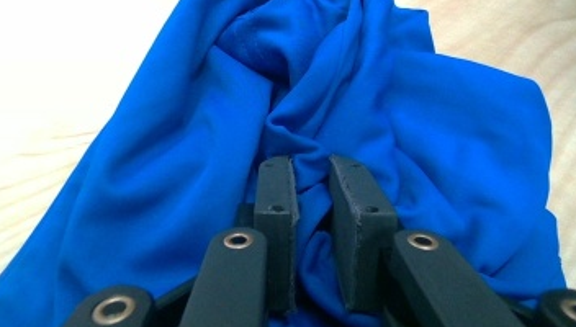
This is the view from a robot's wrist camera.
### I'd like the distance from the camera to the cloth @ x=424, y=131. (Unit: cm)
11.4 cm

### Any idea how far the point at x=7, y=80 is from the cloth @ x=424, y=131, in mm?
166 mm

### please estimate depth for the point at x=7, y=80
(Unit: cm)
14.5 cm

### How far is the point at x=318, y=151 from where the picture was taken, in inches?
4.2 in

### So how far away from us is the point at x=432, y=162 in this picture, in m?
0.105 m

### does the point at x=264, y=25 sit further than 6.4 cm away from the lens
Yes

